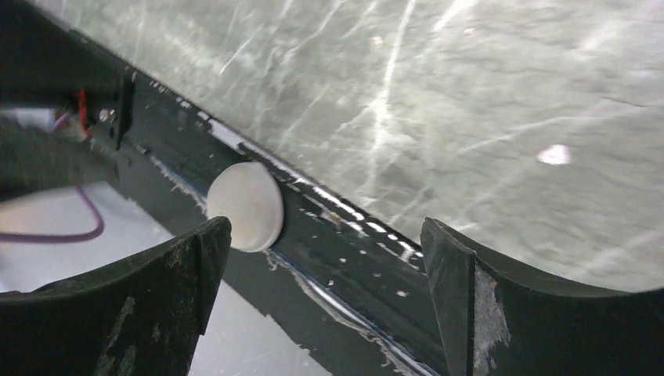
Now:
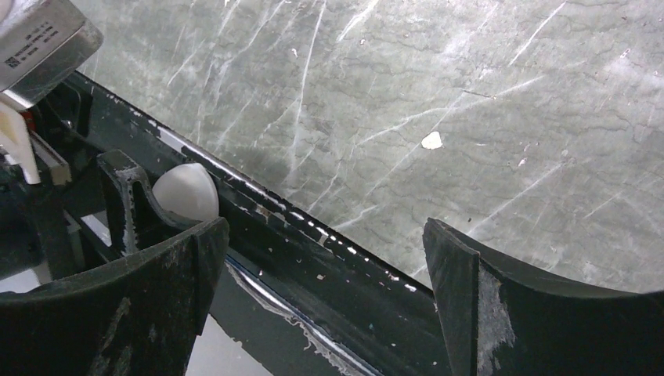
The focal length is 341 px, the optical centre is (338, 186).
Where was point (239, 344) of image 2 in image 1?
[306, 351]
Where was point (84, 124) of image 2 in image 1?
[127, 113]
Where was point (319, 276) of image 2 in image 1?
[401, 293]
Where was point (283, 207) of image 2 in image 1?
[360, 216]
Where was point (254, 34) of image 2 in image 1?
[326, 17]
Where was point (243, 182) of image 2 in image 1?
[310, 186]
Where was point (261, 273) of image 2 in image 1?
[332, 284]
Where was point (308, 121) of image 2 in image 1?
[393, 123]
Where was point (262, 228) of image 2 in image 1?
[333, 237]
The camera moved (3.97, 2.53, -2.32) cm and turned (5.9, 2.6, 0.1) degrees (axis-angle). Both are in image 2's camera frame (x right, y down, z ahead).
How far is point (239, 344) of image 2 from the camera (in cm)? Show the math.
Match in image 1: (306, 351)
Lens distortion: small
Without the rotation = (306, 351) rotated by (-5.9, -2.6, -0.1) degrees = (288, 398)
Shift in y = 398 − 344 = 54 px
Pixels from centre = 398 − 186 = 212 px
Depth = (focal length × move down − pixels from centre × move ahead) ÷ shift = (341 × 2.53 − 212 × (-2.32)) ÷ 54 = (862.73 − (-491.84)) ÷ 54 = 1354.57 ÷ 54 = 25.1 cm
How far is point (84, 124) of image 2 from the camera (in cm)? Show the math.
Match in image 1: (127, 113)
Lens distortion: small
Without the rotation = (127, 113) rotated by (-5.9, -2.6, -0.1) degrees = (109, 148)
Shift in x = 109 − 84 = 25 px
Pixels from centre = 109 − 338 = -229 px
Depth = (focal length × move right − pixels from centre × move ahead) ÷ shift = (341 × 3.97 − (-229) × (-2.32)) ÷ 25 = (1353.77 − 531.28) ÷ 25 = 822.49 ÷ 25 = 32.9 cm
